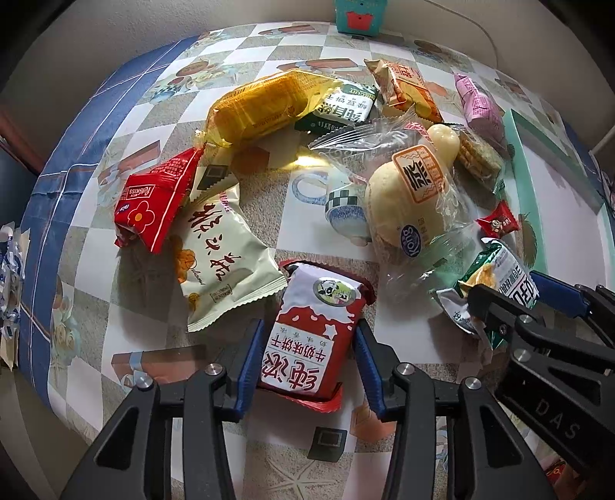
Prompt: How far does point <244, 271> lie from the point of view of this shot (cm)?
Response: Around 12.7 centimeters.

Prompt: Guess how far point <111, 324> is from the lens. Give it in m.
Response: 0.135 meters or so.

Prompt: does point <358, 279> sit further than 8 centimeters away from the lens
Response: yes

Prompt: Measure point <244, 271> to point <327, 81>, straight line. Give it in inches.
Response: Estimated: 6.5 inches.

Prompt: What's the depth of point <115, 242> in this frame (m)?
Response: Its depth is about 0.146 meters.

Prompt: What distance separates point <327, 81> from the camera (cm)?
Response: 15.2 centimeters from the camera.

